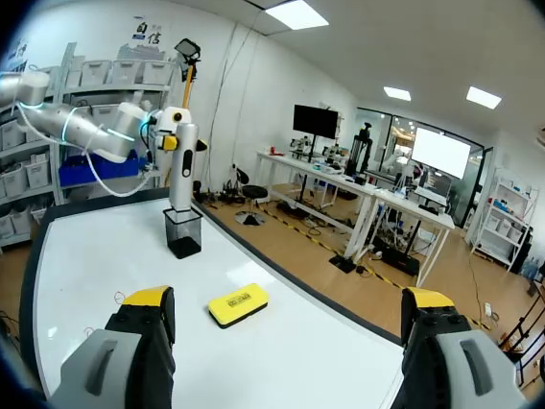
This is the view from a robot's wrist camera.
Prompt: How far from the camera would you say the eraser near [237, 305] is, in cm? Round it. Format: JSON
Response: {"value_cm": 31}

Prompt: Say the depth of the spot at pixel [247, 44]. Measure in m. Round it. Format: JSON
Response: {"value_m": 2.27}

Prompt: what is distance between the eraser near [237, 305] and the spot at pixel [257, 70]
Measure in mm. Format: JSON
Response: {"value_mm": 3188}

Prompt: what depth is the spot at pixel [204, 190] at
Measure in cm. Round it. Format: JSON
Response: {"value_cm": 279}

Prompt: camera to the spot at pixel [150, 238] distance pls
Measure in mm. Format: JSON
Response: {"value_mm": 474}

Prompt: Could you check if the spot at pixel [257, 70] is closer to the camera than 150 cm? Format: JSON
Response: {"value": false}

